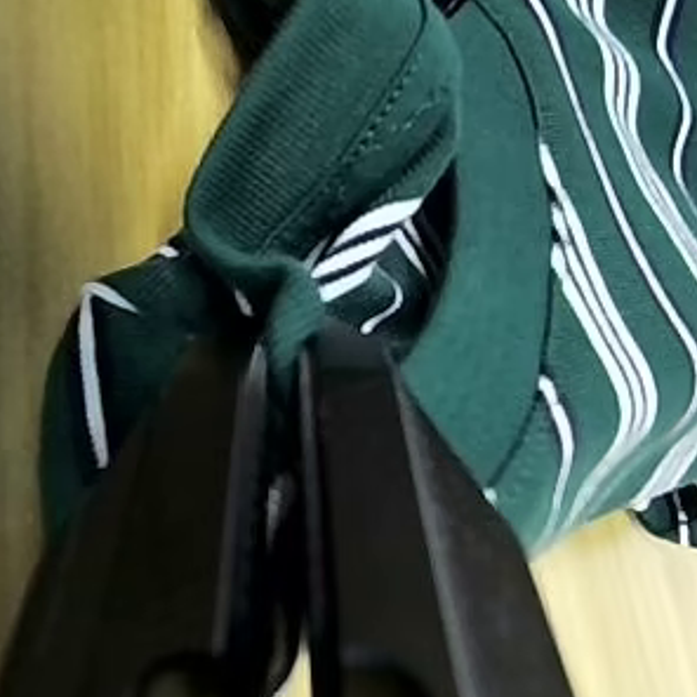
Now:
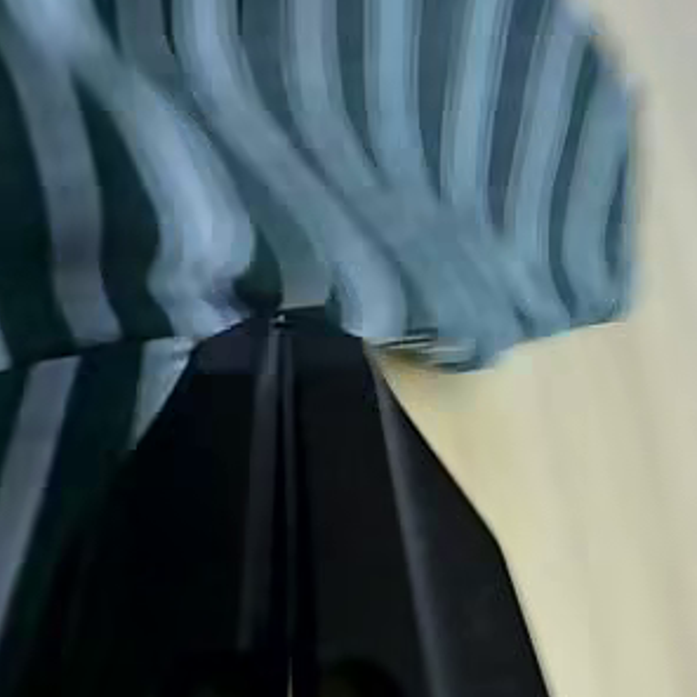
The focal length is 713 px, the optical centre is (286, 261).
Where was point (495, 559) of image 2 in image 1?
on the gripper
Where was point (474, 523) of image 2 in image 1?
on the gripper
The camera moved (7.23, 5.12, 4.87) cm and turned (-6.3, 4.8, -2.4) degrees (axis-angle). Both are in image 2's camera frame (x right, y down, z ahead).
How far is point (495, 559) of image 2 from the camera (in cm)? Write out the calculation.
Same point in image 1: it moves with the camera, so can't triangulate
Depth by eye ~ 6.1 cm
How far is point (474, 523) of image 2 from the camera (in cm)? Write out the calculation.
Same point in image 1: it moves with the camera, so can't triangulate
Depth by eye ~ 6.3 cm
